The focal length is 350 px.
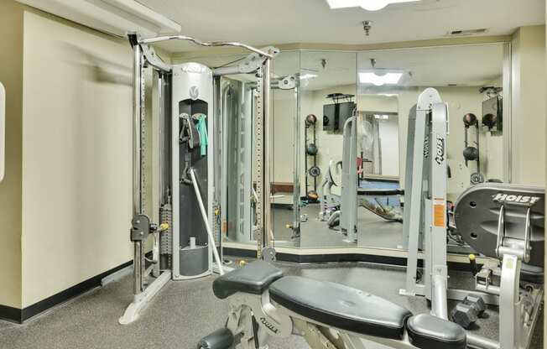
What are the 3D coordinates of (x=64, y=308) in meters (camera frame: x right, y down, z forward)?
(-1.63, 1.04, 2.73)

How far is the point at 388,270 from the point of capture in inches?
148

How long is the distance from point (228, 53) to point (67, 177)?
2.23 meters

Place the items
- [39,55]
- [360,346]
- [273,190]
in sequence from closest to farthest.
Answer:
1. [360,346]
2. [39,55]
3. [273,190]

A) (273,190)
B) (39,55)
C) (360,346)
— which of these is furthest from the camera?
(273,190)

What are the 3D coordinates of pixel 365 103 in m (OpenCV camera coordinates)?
(1.08, -0.83, 4.11)

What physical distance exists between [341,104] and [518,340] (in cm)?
300

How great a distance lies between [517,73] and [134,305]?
3950 mm

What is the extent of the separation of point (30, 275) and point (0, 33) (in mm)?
1747

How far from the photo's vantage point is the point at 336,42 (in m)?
3.82

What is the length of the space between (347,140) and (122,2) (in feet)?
9.04

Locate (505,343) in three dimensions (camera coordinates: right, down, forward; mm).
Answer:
(1140, 831, 1718)

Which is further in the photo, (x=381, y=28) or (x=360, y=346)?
(x=381, y=28)

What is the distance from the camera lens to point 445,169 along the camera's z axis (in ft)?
8.91

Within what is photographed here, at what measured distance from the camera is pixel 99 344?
224 centimetres

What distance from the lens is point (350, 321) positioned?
1.21 metres

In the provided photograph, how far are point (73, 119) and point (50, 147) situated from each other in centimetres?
32

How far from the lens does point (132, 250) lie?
3.63m

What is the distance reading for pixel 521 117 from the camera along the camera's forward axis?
3246mm

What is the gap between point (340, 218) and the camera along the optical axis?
4.32 metres

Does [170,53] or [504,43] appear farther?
[170,53]

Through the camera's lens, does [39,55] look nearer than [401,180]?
Yes

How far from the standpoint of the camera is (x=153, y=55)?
288 cm
